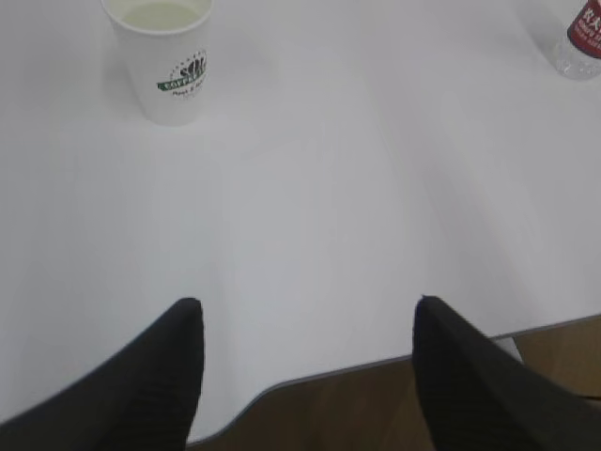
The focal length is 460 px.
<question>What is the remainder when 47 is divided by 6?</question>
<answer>The remainder is 5</answer>
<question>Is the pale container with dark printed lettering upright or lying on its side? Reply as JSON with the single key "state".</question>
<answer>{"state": "upright"}</answer>
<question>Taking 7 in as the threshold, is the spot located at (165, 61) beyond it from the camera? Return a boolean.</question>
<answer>True</answer>
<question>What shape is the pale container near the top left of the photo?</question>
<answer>It is round and tapered, narrowing towards its base.</answer>
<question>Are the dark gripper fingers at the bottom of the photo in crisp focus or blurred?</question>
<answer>The dark gripper fingers look blurred.</answer>
